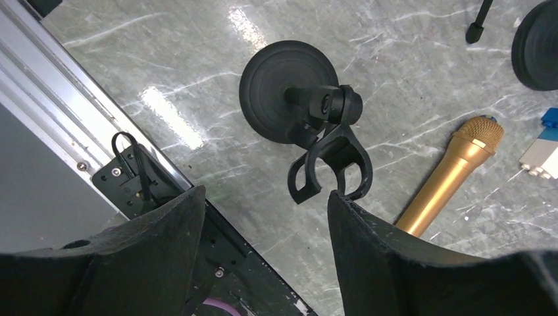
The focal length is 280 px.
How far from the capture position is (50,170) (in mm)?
321

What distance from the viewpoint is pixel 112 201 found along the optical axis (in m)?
0.331

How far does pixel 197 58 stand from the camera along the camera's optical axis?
1.027 ft

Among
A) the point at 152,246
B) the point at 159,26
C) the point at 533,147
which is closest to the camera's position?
the point at 152,246

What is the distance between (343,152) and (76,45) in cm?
30.4

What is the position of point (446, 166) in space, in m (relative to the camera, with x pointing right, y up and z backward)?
(0.209, -0.009, -0.350)

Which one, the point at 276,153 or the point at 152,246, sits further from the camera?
the point at 276,153

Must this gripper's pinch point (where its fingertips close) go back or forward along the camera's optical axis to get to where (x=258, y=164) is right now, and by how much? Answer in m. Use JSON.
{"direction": "forward", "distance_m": 0.200}

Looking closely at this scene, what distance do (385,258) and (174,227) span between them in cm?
7.2

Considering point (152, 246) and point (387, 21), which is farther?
point (387, 21)

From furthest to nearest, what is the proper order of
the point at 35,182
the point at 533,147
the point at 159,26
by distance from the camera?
the point at 533,147 > the point at 35,182 > the point at 159,26

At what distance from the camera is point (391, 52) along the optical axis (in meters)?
0.335

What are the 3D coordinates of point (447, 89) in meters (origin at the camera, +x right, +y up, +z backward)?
(0.212, 0.088, -0.354)

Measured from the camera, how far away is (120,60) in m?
0.305

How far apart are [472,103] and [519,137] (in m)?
0.091

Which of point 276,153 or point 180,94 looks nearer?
point 180,94

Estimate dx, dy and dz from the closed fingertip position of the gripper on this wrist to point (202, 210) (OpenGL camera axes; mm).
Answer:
(-33, -8, 4)

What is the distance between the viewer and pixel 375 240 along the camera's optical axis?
0.266 ft

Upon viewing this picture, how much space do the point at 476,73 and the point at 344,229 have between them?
356 mm

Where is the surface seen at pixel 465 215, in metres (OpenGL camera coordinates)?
(0.267, -0.080, -0.401)

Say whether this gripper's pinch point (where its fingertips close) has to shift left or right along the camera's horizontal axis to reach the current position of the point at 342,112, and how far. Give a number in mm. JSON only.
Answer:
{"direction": "right", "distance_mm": 43}

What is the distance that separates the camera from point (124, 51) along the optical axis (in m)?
0.303

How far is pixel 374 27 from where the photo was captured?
326 millimetres

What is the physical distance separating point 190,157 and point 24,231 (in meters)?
0.216

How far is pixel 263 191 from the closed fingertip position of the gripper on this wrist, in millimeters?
211

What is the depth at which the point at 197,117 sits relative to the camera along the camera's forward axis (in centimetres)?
32.8

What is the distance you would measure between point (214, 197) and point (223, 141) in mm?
72
